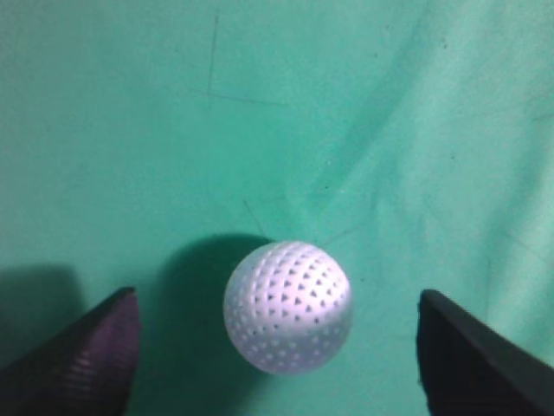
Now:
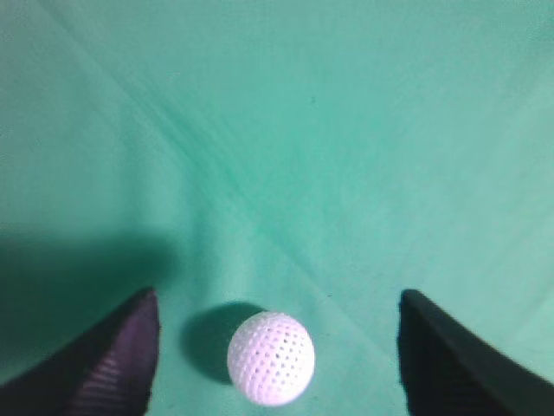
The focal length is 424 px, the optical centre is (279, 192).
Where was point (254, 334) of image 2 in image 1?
moved
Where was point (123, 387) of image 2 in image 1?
on the gripper
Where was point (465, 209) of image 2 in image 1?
out of view
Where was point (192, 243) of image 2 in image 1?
out of view
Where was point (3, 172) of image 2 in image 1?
out of view
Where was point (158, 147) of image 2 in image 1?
out of view
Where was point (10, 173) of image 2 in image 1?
out of view
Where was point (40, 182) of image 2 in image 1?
out of view
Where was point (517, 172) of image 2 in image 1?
out of view
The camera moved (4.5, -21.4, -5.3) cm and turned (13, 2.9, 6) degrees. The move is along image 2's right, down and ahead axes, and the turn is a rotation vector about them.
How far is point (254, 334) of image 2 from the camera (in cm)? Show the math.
Match in image 1: it moved, so can't triangulate
Depth by eye: about 20.4 cm
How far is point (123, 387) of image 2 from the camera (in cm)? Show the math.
Match in image 1: it moves with the camera, so can't triangulate
Depth by eye: about 9.1 cm
